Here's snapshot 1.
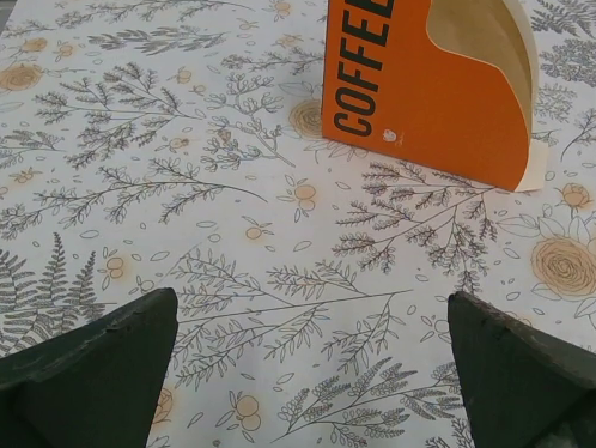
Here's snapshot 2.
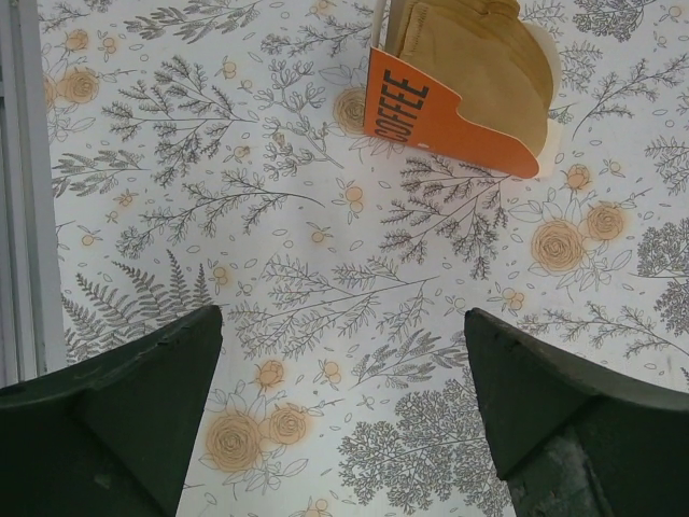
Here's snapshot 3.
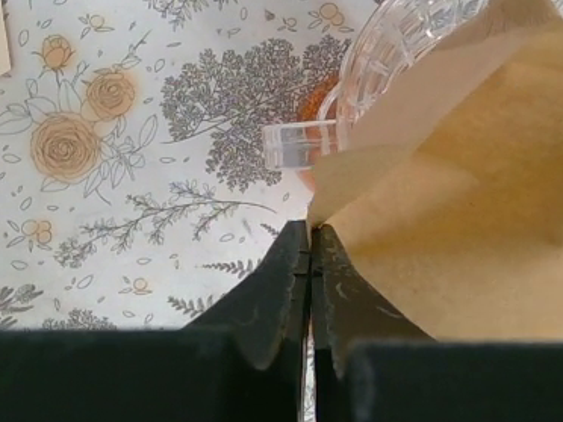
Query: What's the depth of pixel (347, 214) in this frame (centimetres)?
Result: Roughly 14.3 cm
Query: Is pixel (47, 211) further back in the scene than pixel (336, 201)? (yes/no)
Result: Yes
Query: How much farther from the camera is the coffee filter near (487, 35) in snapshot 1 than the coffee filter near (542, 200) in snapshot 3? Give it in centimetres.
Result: 10.7 cm
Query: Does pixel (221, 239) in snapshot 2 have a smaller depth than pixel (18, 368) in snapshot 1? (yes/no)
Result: No
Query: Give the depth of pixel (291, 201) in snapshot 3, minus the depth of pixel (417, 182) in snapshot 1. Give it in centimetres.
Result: 7.5 cm
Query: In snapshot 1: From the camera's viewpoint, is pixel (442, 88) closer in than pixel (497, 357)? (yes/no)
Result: No
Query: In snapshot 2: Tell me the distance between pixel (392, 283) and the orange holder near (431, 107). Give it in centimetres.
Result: Roughly 13.2 cm
